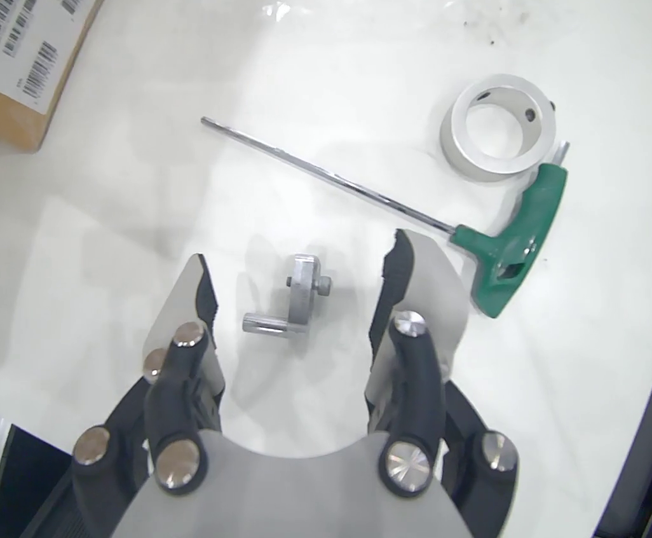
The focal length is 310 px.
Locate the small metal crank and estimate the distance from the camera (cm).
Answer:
(303, 296), 14.8 cm

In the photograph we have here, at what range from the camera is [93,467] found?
66 mm

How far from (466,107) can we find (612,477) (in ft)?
0.667

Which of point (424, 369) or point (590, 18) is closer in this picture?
point (424, 369)

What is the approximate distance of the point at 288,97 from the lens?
0.164m

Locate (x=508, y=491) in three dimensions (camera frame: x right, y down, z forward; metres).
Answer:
(0.039, 0.048, 0.066)

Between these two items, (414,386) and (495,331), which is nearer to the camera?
(414,386)

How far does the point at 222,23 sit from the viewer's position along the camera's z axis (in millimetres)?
167

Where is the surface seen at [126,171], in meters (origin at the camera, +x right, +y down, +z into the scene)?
(-0.121, -0.058, 0.171)

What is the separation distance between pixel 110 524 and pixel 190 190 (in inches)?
5.95

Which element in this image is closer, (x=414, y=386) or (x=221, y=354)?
(x=414, y=386)

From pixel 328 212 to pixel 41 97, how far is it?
18.8cm

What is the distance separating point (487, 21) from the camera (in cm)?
15.7

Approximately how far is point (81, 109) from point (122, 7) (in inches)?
2.85

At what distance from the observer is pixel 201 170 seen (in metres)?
0.168

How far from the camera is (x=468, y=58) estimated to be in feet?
0.517

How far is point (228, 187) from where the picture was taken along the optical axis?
167mm

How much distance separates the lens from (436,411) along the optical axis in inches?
2.75
